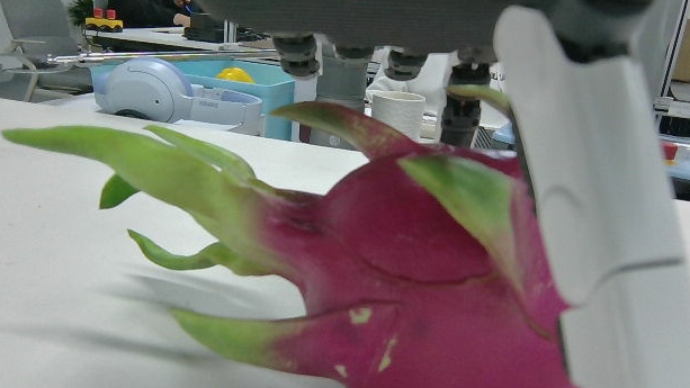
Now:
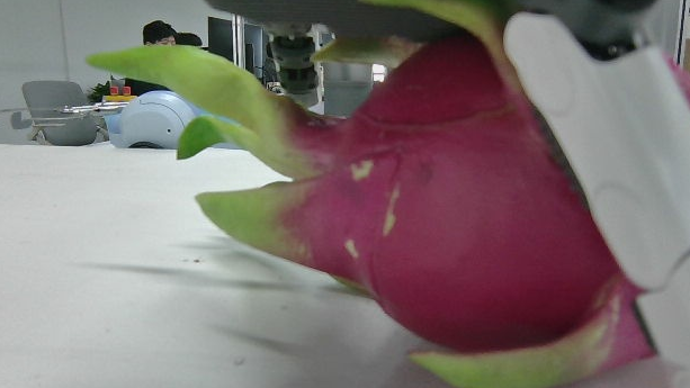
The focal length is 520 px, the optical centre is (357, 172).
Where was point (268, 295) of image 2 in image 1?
[252, 366]
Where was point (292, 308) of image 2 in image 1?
out of view
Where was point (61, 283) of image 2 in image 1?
[46, 331]
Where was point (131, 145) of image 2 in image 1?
[115, 112]
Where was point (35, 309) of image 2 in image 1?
[21, 370]
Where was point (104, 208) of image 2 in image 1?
[88, 213]
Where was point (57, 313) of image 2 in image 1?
[44, 377]
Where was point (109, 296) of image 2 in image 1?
[95, 355]
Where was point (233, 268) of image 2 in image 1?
hidden
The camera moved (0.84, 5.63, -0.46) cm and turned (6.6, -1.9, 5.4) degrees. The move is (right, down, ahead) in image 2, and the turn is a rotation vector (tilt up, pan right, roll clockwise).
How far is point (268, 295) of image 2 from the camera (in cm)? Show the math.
Match in image 1: (252, 366)
Lens distortion: small
Corrected for the turn = (252, 366) rotated by (-6.6, 1.9, -5.4) degrees = (287, 445)
Shift in y = 445 − 295 = 150 px
Pixels from centre = 445 − 172 = 273 px
Depth = (focal length × move down − pixels from centre × move ahead) ÷ shift = (520 × 5.63 − 273 × (-0.46)) ÷ 150 = (2927.6 − (-125.58)) ÷ 150 = 3053.18 ÷ 150 = 20.4 cm
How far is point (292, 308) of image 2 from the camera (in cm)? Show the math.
Match in image 1: out of view, so can't triangulate
Estimated depth ≈ 19.1 cm
